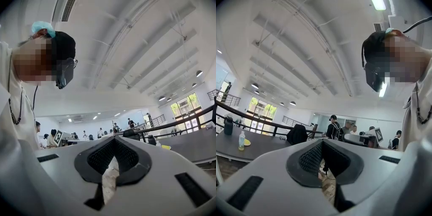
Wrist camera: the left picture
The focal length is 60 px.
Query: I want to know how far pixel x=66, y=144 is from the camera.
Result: Around 20.6 cm.
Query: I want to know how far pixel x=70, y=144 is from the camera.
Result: Around 20.9 cm.
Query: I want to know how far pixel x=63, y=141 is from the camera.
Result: Around 21.0 cm.
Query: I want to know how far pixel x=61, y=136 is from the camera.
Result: Around 21.5 cm.
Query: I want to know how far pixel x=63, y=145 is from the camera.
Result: Around 20.2 cm.
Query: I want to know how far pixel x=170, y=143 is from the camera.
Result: Around 31.4 cm.
